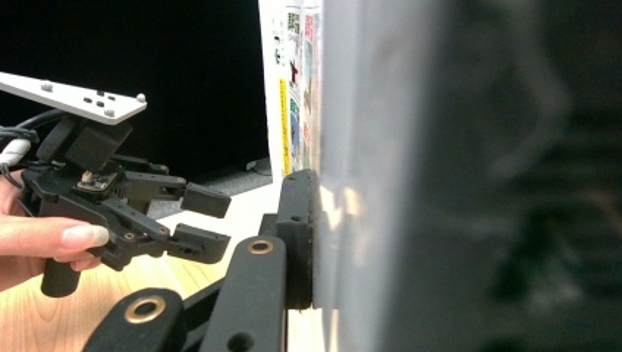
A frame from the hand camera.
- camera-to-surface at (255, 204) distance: 17 inches.
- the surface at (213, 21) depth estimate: 44 inches.
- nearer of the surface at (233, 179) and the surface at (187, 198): The surface at (187, 198).
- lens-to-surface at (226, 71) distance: 49 inches.
